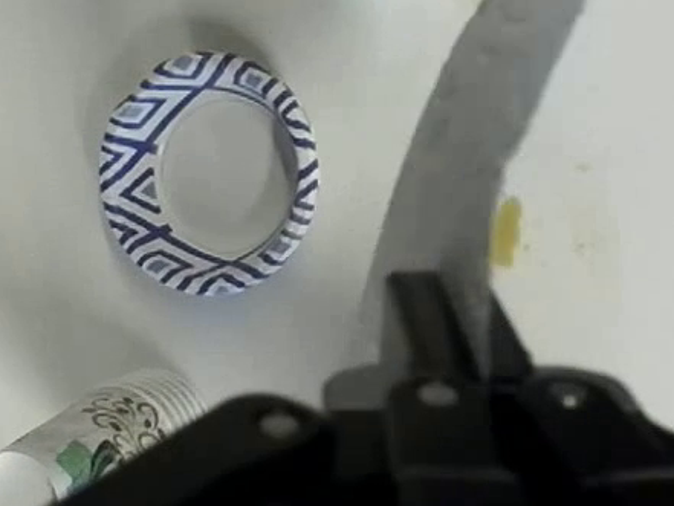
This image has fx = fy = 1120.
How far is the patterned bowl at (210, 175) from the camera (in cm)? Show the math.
Actual size: about 14.6 cm
Edges: (128, 95), (292, 253)
Apparent size = sqrt((292 - 128)^2 + (253 - 95)^2) = 228 px
Distance = focal length * actual size / apparent size = 1120 * 14.6 / 228 = 71.7 cm
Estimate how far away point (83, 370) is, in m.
0.788
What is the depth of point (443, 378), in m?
0.132
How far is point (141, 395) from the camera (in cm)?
71.8
